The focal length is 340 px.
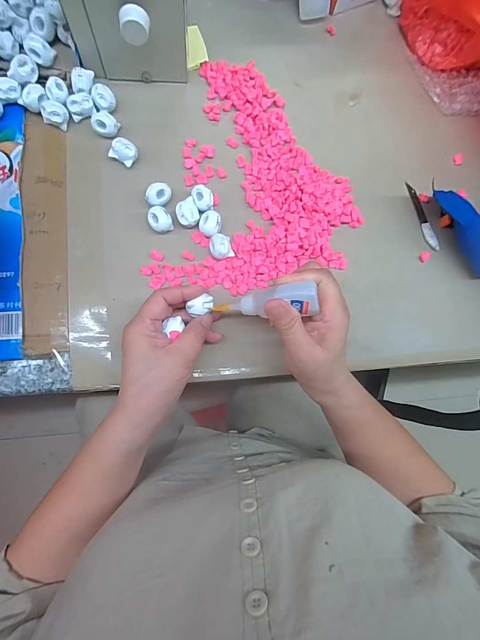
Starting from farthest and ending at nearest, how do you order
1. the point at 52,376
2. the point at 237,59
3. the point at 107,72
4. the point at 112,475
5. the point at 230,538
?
the point at 237,59, the point at 107,72, the point at 52,376, the point at 112,475, the point at 230,538

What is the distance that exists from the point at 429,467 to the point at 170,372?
263mm

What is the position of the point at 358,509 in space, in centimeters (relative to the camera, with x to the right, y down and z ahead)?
(8.0, 12.9, 22.6)

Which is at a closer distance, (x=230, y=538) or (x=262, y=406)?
(x=230, y=538)

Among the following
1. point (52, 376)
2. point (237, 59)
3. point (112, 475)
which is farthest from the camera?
point (237, 59)

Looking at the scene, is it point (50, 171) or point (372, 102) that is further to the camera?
point (372, 102)

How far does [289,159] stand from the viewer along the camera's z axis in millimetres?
373

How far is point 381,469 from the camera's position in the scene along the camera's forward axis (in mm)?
313

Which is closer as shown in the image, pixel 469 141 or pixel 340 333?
pixel 340 333

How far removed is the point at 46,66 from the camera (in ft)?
1.109

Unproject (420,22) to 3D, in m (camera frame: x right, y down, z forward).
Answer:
(0.208, -0.345, 0.409)

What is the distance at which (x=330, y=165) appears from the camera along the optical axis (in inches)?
15.07

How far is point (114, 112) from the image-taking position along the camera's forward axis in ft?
1.180

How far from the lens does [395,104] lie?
40.2 cm

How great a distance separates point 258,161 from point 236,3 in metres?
0.204

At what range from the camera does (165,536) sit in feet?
0.732

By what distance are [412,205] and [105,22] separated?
354 mm

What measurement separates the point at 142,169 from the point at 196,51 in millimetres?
157

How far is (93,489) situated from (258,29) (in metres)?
0.517

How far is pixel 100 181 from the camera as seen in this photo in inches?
13.68

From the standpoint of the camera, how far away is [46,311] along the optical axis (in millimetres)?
319

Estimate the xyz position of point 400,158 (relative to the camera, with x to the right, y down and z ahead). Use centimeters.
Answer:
(18.1, -18.3, 39.4)

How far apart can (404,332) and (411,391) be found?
0.704 metres
